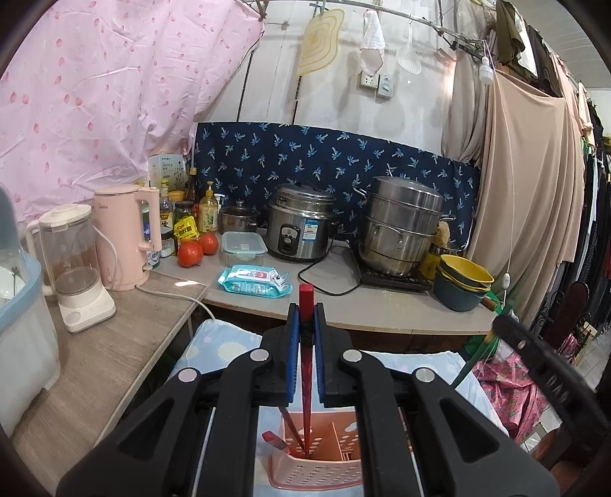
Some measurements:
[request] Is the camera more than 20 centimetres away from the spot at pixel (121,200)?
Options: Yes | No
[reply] Yes
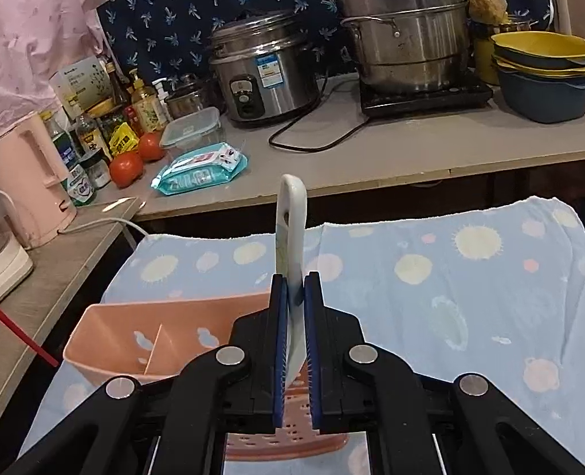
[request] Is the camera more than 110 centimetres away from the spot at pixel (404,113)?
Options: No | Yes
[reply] No
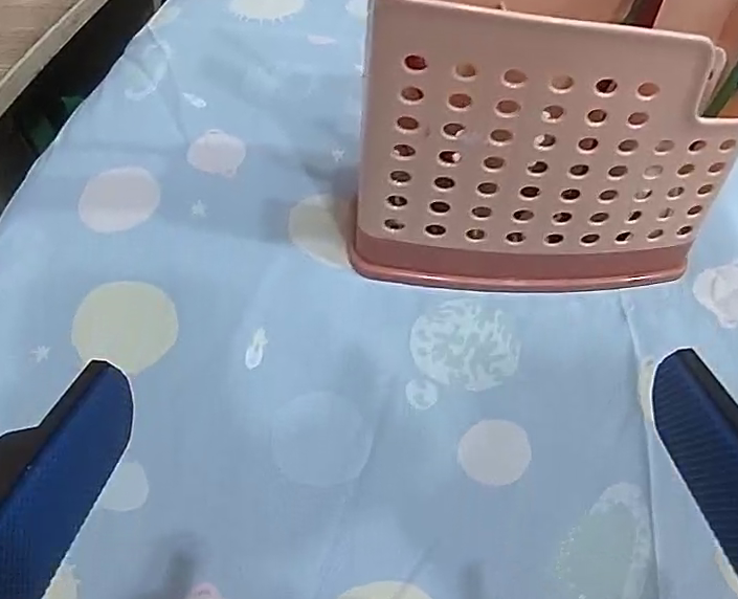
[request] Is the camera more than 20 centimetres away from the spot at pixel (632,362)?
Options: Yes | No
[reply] Yes
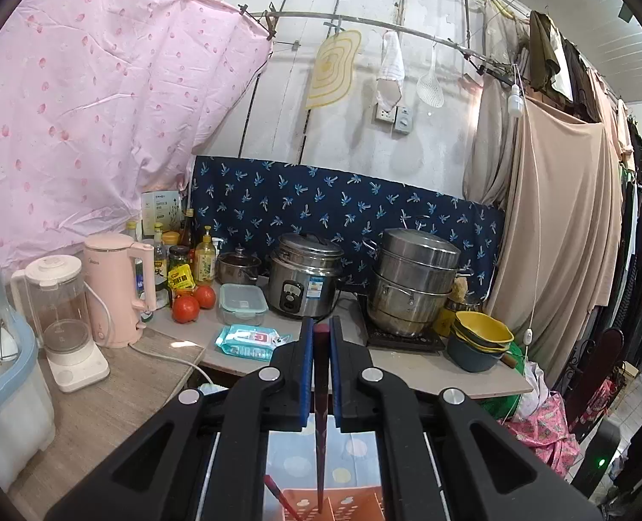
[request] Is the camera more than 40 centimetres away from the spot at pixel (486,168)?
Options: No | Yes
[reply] Yes
